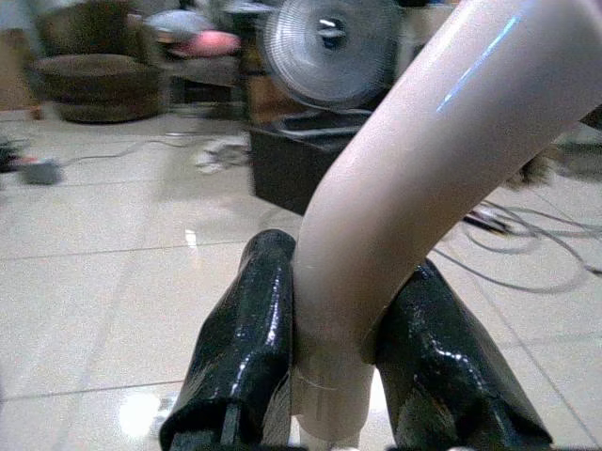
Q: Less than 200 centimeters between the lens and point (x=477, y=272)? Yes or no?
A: Yes
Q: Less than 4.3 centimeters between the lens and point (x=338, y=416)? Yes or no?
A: No
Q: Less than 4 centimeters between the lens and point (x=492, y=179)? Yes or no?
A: No
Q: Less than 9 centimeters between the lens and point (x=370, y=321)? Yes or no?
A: Yes
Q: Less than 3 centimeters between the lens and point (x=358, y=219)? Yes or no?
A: No
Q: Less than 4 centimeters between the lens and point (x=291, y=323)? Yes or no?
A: No
